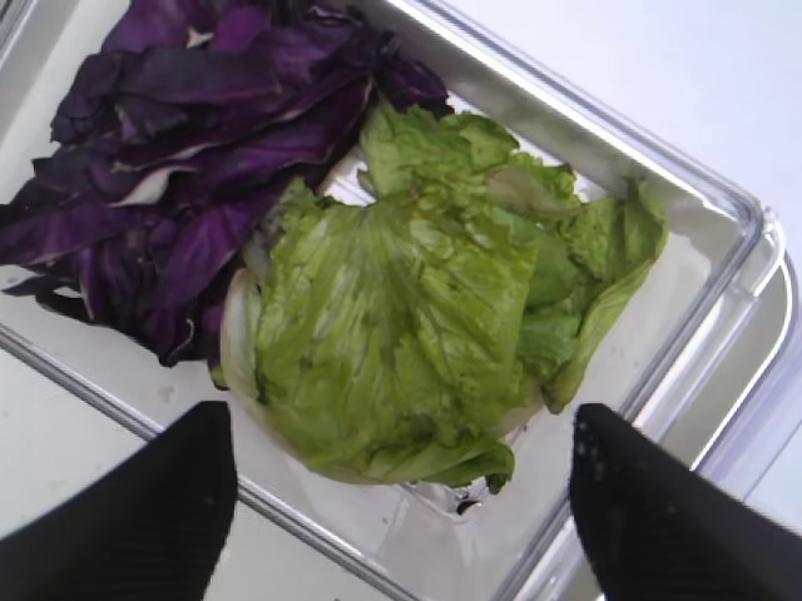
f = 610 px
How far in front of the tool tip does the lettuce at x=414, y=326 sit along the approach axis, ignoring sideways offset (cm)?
Looks like 6.3 cm.

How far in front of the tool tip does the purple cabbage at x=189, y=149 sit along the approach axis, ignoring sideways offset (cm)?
Looks like 8.0 cm.

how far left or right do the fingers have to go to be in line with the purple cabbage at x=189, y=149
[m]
Just about 0.061 m left.

